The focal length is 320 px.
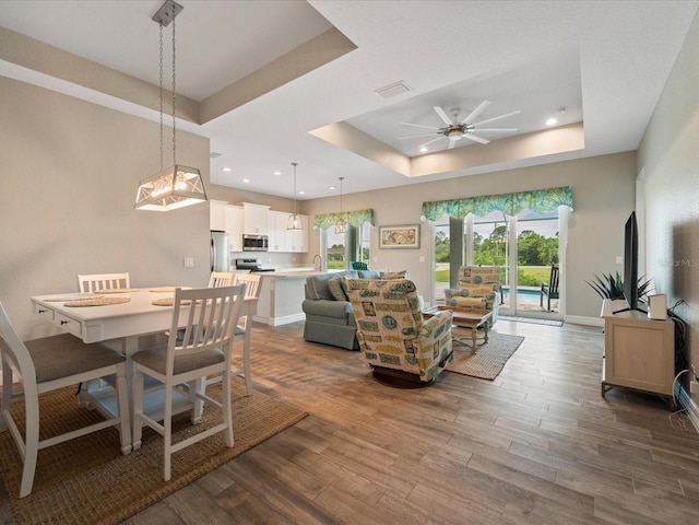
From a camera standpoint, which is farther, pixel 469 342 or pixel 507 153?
pixel 507 153

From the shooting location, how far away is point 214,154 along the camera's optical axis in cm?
512

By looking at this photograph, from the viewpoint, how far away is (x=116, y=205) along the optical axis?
3525mm

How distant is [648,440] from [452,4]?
3.12m

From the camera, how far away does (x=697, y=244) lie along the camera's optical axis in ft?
7.42

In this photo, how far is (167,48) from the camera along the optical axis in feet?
9.62

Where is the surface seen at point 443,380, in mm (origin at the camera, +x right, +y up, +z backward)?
(923, -1147, -3115)

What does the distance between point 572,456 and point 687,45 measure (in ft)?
10.0

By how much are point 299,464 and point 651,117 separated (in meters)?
5.10

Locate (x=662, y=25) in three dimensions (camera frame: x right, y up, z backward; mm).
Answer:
(2236, 1690, -2279)

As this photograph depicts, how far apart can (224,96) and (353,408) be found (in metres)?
3.54

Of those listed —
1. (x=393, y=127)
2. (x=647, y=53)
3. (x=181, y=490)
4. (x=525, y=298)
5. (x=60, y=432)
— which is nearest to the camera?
(x=181, y=490)

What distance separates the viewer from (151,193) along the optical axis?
112 inches

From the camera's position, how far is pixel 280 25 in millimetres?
2643

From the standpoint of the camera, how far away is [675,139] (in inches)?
108

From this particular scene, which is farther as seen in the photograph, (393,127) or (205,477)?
(393,127)

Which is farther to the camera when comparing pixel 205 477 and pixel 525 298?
pixel 525 298

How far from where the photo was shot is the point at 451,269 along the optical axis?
678 centimetres

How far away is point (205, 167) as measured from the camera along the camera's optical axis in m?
4.29

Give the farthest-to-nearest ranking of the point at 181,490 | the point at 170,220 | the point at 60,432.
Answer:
the point at 170,220, the point at 60,432, the point at 181,490

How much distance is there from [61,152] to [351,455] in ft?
12.5

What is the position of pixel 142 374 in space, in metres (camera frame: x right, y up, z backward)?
(-1.28, -0.69, -1.97)

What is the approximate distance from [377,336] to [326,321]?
1424 mm
